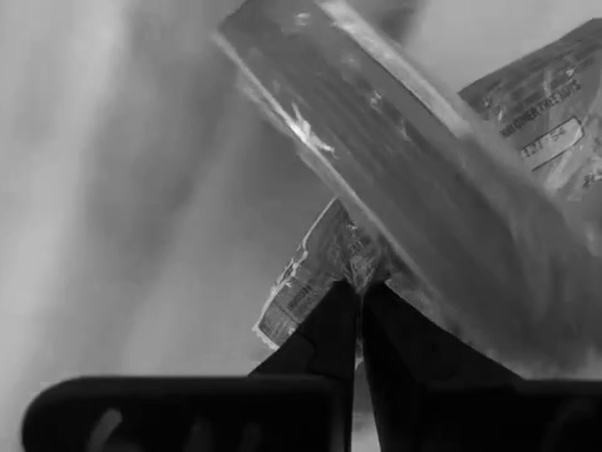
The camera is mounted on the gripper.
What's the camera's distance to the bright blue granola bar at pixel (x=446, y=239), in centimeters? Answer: 8.5
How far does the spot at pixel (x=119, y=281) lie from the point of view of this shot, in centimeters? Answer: 14.3
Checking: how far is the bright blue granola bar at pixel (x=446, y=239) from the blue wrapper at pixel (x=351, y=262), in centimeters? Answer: 2.4
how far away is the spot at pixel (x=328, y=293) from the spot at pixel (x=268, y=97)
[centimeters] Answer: 4.7
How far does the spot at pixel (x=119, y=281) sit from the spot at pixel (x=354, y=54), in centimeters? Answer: 10.8
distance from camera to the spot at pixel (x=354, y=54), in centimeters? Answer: 8.8
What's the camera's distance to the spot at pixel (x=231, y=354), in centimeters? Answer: 15.9
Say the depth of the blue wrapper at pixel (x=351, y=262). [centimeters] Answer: 9.9
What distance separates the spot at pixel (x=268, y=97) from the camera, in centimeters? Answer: 9.0
